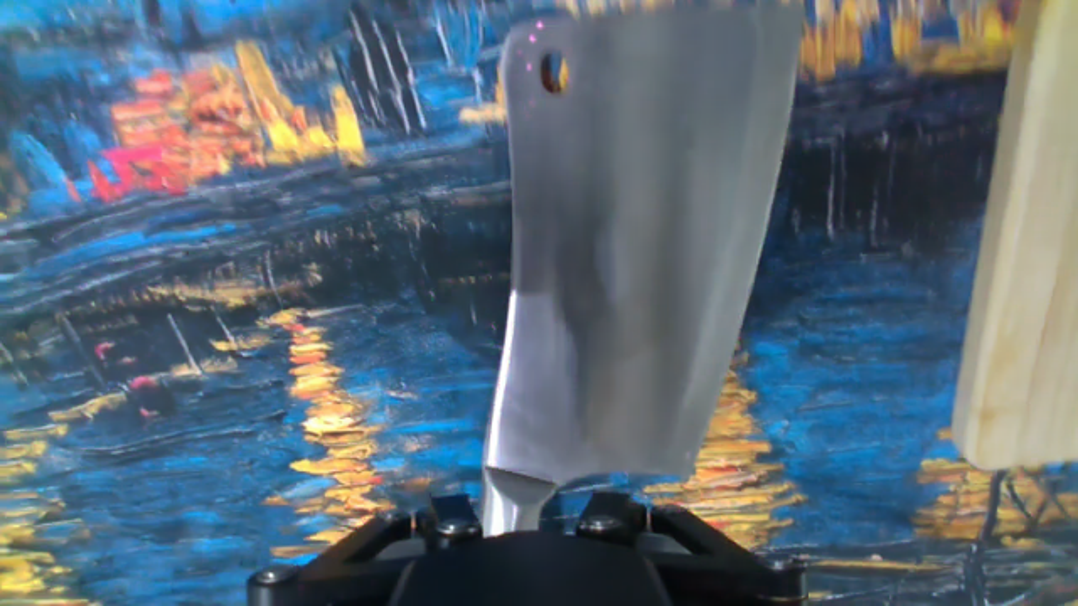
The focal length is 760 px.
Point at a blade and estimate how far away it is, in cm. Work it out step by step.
Location: (645, 150)
Endpoints: (512, 262), (753, 272)
Apparent span = sqrt((753 - 512)**2 + (272 - 262)**2) = 241 px
Physical span ~ 8.1 cm
Distance = focal length * physical span / apparent span = 760 * 8.1 / 241 = 25.5 cm
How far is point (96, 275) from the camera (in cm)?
24.3
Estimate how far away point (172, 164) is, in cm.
22.7
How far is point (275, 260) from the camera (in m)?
0.244
